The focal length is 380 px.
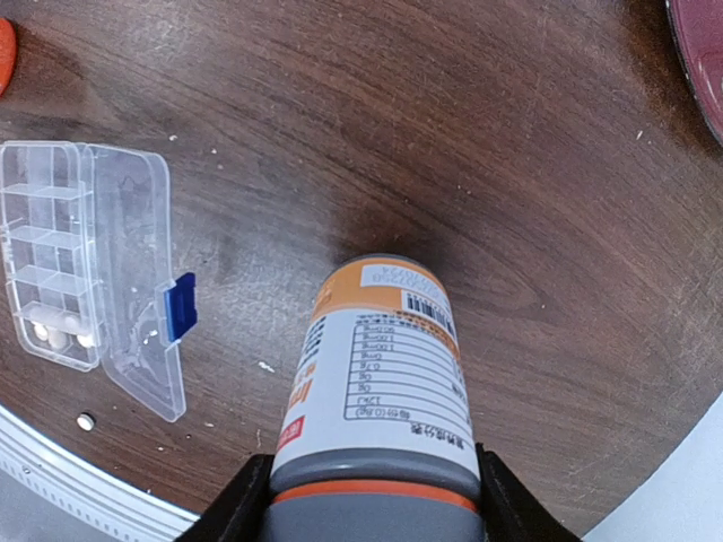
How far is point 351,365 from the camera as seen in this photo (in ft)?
0.297

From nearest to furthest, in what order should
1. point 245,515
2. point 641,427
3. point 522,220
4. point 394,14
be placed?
point 245,515
point 394,14
point 522,220
point 641,427

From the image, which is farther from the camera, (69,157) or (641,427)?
(641,427)

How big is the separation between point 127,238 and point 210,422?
12.1 cm

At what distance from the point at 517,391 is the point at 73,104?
11.51 inches

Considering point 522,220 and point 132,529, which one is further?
point 132,529

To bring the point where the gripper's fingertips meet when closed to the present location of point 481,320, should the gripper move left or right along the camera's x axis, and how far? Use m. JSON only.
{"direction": "right", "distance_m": 0.057}

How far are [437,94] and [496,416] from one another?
18.4cm

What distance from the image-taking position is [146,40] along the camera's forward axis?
0.135 metres

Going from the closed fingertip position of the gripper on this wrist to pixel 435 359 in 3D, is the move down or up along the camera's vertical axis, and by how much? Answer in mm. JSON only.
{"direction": "up", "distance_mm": 31}

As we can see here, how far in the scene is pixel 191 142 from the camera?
0.154 m

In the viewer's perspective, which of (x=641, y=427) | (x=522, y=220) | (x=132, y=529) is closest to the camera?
(x=522, y=220)

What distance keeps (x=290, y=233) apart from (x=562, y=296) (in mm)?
143

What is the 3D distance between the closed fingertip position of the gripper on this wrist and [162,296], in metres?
0.104

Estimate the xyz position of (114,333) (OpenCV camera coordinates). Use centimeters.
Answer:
(-14.1, 3.7, 18.0)

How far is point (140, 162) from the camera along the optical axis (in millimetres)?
154

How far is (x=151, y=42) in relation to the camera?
136mm

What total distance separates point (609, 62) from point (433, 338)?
0.532 feet

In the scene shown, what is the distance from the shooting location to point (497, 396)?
20.9 centimetres

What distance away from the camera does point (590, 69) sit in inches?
5.73

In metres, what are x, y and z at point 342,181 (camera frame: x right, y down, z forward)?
(-0.011, -0.038, 0.163)

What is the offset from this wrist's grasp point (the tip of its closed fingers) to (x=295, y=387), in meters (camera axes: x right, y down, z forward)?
(-0.021, -0.022, 0.007)

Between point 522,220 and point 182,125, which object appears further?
point 522,220

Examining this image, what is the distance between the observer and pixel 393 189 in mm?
165

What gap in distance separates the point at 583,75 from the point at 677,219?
10.5 cm

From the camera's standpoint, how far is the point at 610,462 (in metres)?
0.246

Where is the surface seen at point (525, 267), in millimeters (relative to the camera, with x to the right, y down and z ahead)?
(79, -1, 181)
